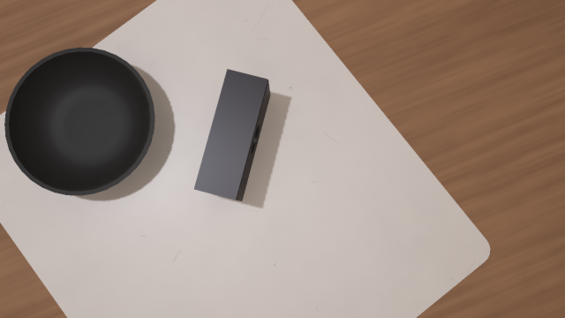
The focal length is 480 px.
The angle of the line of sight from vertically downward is 6 degrees.
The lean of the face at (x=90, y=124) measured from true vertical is 90 degrees.
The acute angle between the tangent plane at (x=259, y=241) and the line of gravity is 90 degrees.
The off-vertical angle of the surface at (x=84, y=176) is 52 degrees.
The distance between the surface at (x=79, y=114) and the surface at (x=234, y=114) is 13 centimetres.
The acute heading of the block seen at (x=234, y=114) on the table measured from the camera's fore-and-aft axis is 17 degrees.
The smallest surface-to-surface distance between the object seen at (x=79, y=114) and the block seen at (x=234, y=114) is 4 centimetres.
